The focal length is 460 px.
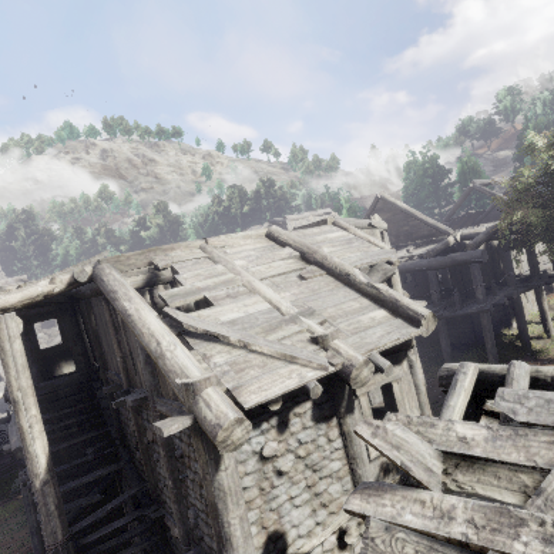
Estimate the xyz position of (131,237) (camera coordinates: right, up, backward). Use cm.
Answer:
(-2212, 604, -7612)

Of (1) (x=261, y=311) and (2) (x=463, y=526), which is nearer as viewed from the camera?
(2) (x=463, y=526)

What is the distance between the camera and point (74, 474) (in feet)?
49.2

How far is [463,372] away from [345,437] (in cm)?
409

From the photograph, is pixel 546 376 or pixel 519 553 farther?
pixel 546 376

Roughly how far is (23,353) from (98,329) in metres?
2.63

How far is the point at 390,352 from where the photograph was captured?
942 cm

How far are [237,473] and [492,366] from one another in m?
4.37

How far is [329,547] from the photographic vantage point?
25.9 ft

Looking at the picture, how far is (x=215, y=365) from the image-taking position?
8072 millimetres

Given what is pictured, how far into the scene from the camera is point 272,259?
12.0m

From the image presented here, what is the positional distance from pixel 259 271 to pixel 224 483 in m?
5.43

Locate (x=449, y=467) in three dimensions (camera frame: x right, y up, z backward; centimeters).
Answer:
(167, -185, -415)

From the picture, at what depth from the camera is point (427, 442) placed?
4.48 meters

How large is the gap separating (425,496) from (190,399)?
4.21m

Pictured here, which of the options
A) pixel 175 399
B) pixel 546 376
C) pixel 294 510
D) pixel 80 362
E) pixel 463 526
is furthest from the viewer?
pixel 80 362

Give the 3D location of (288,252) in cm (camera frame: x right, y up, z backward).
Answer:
(37, 62, -1235)

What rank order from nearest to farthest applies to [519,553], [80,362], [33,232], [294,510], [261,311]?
1. [519,553]
2. [294,510]
3. [261,311]
4. [80,362]
5. [33,232]

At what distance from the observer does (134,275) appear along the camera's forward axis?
53.8 ft

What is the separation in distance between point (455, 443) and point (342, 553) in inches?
202

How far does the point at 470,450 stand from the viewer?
409cm

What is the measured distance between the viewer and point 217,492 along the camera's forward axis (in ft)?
23.5

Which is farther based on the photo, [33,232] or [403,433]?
[33,232]
